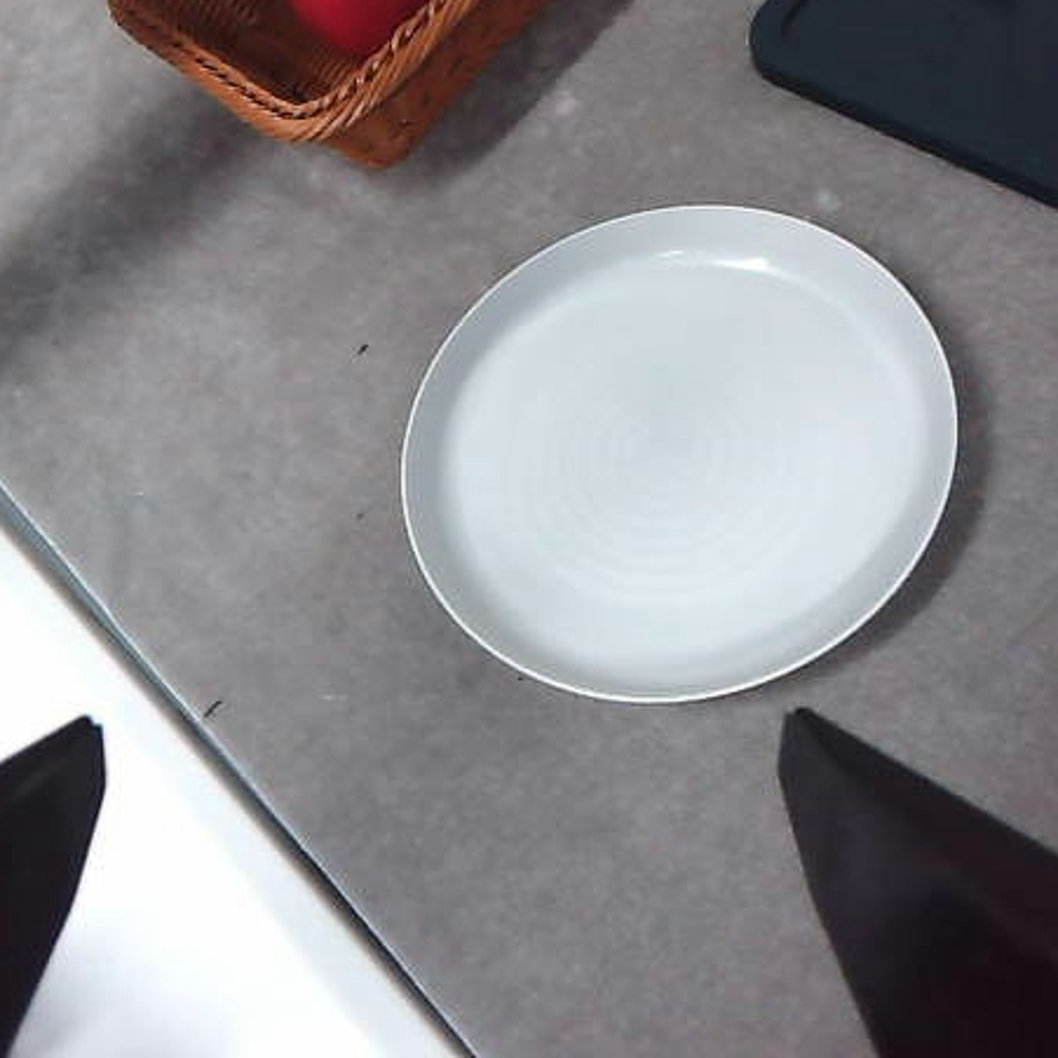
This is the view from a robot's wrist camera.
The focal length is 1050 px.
Would a 400 millimetres slot accommodate the white plate widthwise? Reply YES or NO. -> YES
What is the Euclidean distance between the white plate at (683, 435) and the dark tray at (1005, 50), in millimetres? -> 183 millimetres
How far off is the dark tray from whoever took this picture, in millimetres? -> 383 millimetres
